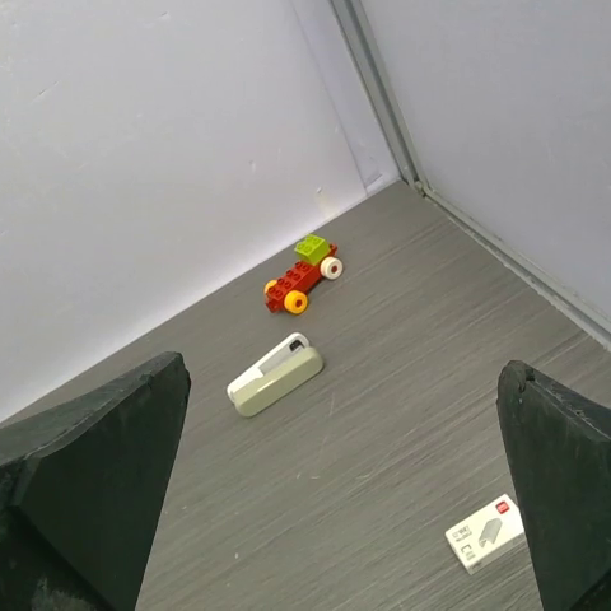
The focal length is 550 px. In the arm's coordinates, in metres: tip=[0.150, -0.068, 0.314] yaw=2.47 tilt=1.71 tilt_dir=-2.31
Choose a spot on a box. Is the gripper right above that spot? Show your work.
Box: at (488, 533)
Spot straight below the gripper: below the image
Error right in the image ≈ -0.018 m
Error up in the image ≈ 0.084 m
Image right, in the arm's axes = (cos(yaw), sin(yaw)) = (cos(2.47), sin(2.47)) = (-0.783, 0.622)
Image up, in the arm's axes = (-sin(yaw), cos(yaw)) = (-0.622, -0.783)
Move = error right * image right + error up * image up = -0.018 * (-0.783, 0.622) + 0.084 * (-0.622, -0.783) = (-0.038, -0.077) m
Goal = tip + move = (0.150, -0.068) + (-0.038, -0.077) = (0.112, -0.145) m
Length of the move = sqrt((-0.038)^2 + (-0.077)^2) = 0.086 m
Lined up (within 0.02 m)? 0.086 >= 0.02, so no
